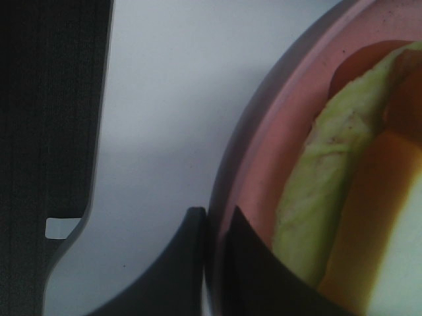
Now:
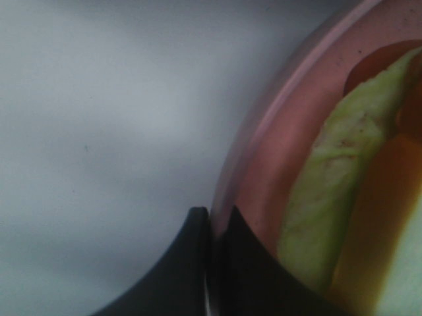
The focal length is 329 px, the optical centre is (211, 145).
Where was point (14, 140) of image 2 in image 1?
[250, 77]
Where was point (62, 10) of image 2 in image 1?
out of view
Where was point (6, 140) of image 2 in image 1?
[245, 79]
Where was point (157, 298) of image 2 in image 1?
on the gripper
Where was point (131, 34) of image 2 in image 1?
out of view
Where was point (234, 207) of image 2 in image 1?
on the gripper
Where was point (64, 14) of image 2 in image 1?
out of view
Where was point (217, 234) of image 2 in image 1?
on the gripper
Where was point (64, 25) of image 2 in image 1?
out of view
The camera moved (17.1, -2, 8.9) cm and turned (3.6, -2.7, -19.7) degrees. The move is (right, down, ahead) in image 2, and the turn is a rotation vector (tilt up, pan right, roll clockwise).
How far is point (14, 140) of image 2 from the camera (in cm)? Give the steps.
Match in image 1: (250, 77)
Lens distortion: small
Corrected for the turn = (250, 77) rotated by (-3.6, 2.7, 19.7) degrees = (282, 117)
Parallax in x = 282 − 14 = 268 px
Pixels from centre = 282 − 211 = 71 px
Depth = (focal length × move right − pixels from centre × move ahead) / parallax = (329 × 17.1 − 71 × 8.9) / 268 = (5625.9 − 631.9) / 268 = 4994 / 268 = 18.6 cm
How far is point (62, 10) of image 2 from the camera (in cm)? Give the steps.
Match in image 1: out of view, so can't triangulate
Depth ≈ 17.9 cm
